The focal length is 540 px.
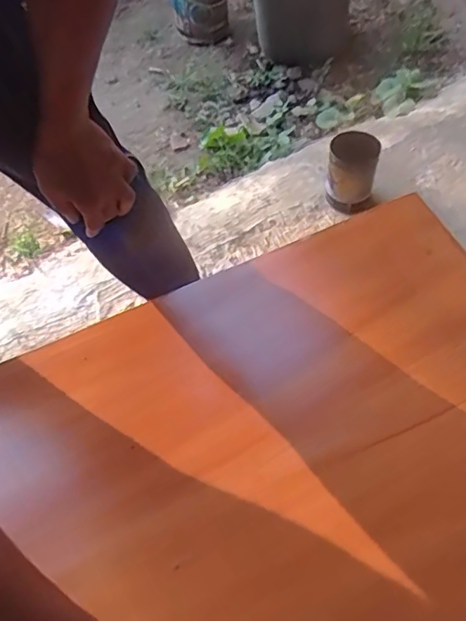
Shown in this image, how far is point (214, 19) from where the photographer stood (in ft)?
5.464

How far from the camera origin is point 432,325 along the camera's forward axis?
25.10 inches

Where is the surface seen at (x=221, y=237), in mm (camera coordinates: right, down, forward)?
(-25, -159, 1154)

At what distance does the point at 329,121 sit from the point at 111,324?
3.350 feet

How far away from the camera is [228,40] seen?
1693mm

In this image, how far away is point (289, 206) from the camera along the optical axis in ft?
3.868

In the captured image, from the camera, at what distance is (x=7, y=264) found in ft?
4.263

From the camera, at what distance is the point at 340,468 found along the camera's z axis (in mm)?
585

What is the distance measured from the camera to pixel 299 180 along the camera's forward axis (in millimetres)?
1225

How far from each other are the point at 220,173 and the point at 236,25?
0.661 m

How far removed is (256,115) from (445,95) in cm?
50.9

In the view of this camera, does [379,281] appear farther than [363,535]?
Yes

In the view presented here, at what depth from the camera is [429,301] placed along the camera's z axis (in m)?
0.655

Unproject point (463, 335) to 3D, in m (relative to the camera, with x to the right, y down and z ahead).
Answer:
(0.271, 0.029, 0.622)

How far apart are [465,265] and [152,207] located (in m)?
0.448

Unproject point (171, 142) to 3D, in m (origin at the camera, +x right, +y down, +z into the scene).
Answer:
(-0.167, -0.461, 1.467)

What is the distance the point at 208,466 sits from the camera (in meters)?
0.576

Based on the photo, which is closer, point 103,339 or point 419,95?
point 103,339

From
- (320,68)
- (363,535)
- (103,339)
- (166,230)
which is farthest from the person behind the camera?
(320,68)

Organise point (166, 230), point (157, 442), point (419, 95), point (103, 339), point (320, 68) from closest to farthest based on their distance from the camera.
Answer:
point (157, 442) → point (103, 339) → point (166, 230) → point (419, 95) → point (320, 68)

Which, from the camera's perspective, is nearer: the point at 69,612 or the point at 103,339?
the point at 69,612

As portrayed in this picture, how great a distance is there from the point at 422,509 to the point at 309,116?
3.998 ft

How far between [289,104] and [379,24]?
480 mm
